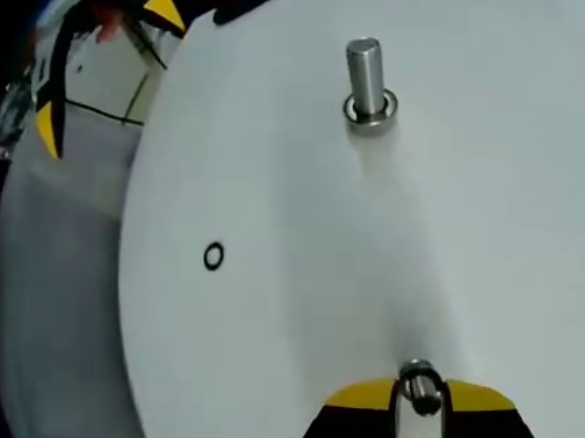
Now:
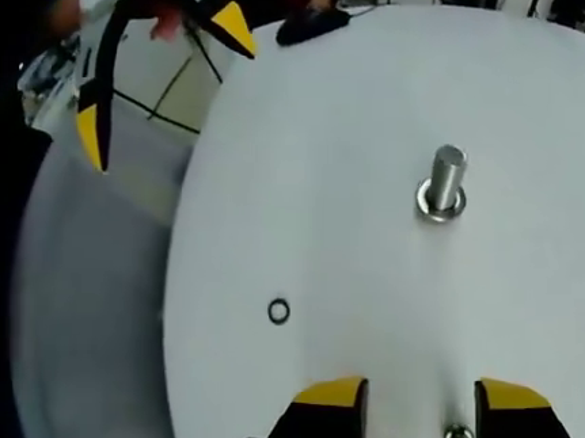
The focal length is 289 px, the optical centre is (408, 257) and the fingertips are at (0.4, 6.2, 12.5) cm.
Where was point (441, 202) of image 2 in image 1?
[369, 105]
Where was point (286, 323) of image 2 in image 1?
[221, 267]
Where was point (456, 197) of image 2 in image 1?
[386, 100]
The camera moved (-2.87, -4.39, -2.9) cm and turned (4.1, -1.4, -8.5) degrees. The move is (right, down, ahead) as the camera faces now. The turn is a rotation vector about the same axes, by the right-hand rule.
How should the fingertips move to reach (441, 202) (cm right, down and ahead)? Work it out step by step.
Match in image 1: (369, 105)
Lens distortion: too large to triangulate
Depth ≈ 18.9 cm
Right of the camera = (x − centre x) × depth / focal length = (441 − 408) × 18.9 / 289 = 2.2 cm
Down from the camera = (y − centre y) × depth / focal length = (202 − 257) × 18.9 / 289 = -3.6 cm
From the fingertips = (right, down, depth) − fingertips = (2.2, -3.6, 18.9) − (0.4, 6.2, 12.5) = (1.8, -9.8, 6.4) cm
Between the fingers? no
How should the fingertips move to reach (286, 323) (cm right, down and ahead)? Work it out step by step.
Match in image 1: (221, 267)
Lens distortion: too large to triangulate
Depth ≈ 18.5 cm
Right of the camera ≈ -8.6 cm
Down from the camera ≈ 4.6 cm
From the fingertips = (right, down, depth) − fingertips = (-8.6, 4.6, 18.5) − (0.4, 6.2, 12.5) = (-9.0, -1.6, 6.0) cm
Between the fingers? no
